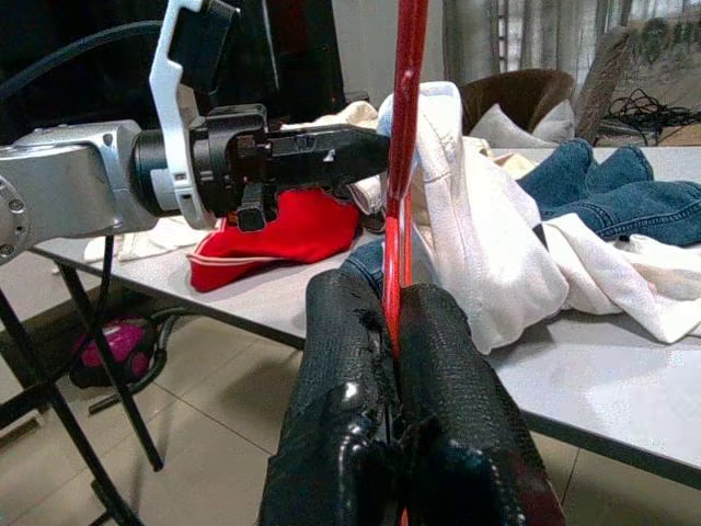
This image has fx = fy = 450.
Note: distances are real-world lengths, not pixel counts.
The distance of the spot at (x=566, y=134) from the spot at (x=639, y=317) is about 1152 mm.
Along the camera's viewing axis, the spot at (x=609, y=207) is 392 mm out.
Of the spot at (x=598, y=315) and the spot at (x=435, y=253), the more distant from the viewpoint is the spot at (x=598, y=315).
The distance between the lens and the spot at (x=639, y=317) is 312 mm.
The estimated depth of the spot at (x=502, y=319) from the camera is 282 mm.
From the viewpoint of this photo, the spot at (x=566, y=134) is 1299 mm away.
From the viewpoint of this photo, the spot at (x=582, y=254) is 315 mm away.
